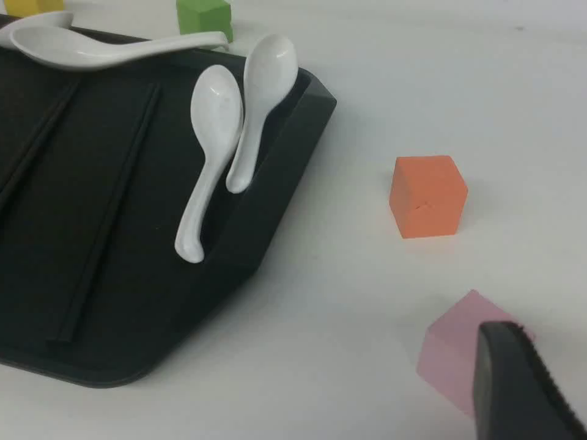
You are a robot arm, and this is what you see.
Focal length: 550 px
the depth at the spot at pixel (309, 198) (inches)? About 13.4in
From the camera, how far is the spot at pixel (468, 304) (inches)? About 9.6in
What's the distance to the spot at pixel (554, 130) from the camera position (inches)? About 15.7in
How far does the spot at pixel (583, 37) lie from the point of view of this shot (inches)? About 20.7in
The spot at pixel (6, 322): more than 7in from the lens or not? Yep
